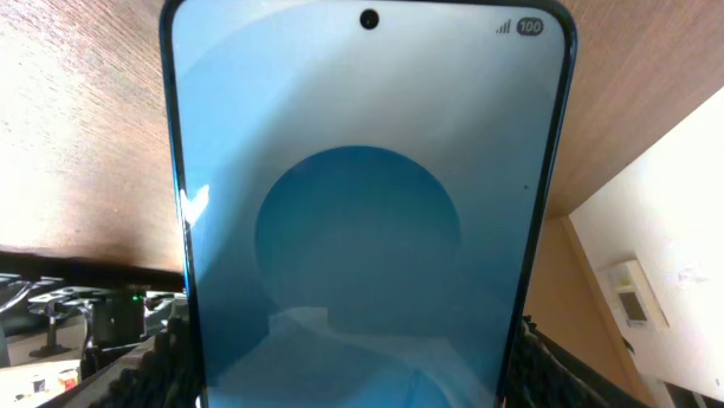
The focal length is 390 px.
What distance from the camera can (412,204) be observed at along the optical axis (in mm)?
79

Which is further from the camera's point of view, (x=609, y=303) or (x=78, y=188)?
(x=609, y=303)

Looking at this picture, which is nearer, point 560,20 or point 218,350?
point 560,20

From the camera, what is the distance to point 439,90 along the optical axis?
0.072m

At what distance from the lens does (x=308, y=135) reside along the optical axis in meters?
0.075

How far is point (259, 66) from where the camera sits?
71 millimetres

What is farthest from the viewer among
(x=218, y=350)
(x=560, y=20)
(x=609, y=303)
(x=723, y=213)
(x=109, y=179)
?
(x=609, y=303)

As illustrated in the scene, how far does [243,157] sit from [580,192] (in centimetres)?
76.5

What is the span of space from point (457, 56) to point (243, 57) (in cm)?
3.9

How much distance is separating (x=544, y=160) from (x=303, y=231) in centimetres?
5.1

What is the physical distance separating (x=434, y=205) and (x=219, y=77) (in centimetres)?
4.9

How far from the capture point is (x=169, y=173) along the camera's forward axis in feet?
0.977

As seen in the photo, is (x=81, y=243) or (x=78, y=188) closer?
(x=78, y=188)

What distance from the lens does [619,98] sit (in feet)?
1.193

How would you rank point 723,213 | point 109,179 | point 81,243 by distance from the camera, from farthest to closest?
point 723,213 → point 81,243 → point 109,179

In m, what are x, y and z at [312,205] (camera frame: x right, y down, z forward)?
(-0.010, 0.000, 0.080)

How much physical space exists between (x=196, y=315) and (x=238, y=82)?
5.3cm

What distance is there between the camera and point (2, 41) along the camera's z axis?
16.3cm

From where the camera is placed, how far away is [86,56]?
0.180 metres

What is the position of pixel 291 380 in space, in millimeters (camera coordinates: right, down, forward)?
(-17, 43, 93)

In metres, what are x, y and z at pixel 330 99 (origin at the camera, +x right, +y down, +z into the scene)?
(-0.006, -0.020, 0.072)

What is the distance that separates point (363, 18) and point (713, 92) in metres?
0.514

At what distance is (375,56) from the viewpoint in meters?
0.070
